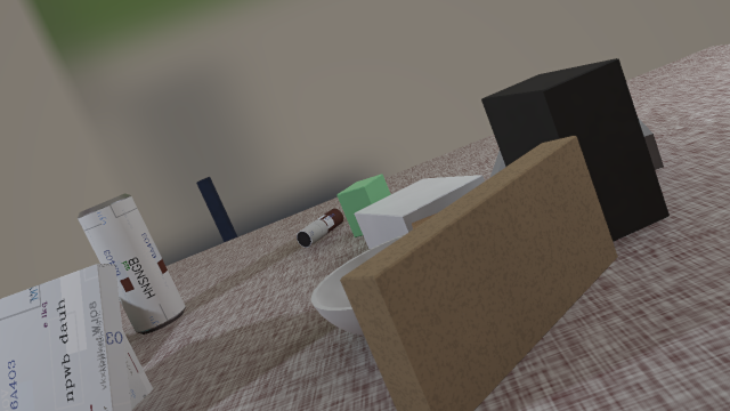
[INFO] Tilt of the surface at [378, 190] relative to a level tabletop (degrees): 90
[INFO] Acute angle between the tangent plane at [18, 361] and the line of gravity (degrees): 26
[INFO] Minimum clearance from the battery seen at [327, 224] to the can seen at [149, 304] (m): 0.140
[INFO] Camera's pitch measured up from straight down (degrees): 80
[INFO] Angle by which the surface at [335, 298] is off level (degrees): 62
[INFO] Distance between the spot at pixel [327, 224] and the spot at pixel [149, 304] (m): 0.215
